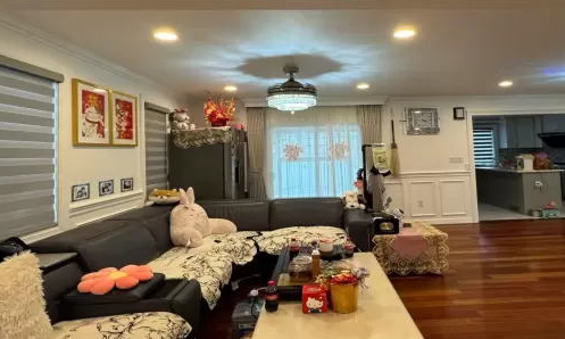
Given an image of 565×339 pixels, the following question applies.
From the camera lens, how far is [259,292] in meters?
2.30

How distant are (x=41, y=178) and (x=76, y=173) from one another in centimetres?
37

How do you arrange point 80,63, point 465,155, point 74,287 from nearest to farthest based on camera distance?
point 74,287, point 80,63, point 465,155

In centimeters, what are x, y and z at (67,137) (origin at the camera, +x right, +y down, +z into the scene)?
(-165, -27, 305)

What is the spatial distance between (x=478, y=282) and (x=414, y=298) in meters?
0.77

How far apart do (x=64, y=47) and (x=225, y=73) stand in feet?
4.95

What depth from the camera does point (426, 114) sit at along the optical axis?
597cm

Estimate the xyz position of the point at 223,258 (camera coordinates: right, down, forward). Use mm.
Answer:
(-461, 724, 3116)

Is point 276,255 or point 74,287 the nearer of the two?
point 74,287

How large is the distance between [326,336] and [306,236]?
2233 millimetres

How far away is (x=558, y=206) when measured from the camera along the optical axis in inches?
241

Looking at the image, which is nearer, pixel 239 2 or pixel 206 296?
pixel 239 2

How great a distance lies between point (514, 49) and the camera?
2.99 meters

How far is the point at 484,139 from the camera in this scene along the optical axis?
8727mm

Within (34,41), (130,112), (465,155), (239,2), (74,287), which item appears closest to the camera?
(239,2)

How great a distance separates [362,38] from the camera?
2732mm

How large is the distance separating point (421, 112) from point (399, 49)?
324cm

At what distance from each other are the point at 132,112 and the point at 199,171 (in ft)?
3.67

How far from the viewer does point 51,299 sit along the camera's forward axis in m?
2.13

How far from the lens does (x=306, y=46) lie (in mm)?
2958

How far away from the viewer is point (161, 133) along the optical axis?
15.9ft

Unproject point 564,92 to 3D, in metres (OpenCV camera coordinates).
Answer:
(4.88, -1.32, 5.51)

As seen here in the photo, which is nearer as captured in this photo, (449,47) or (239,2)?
(239,2)
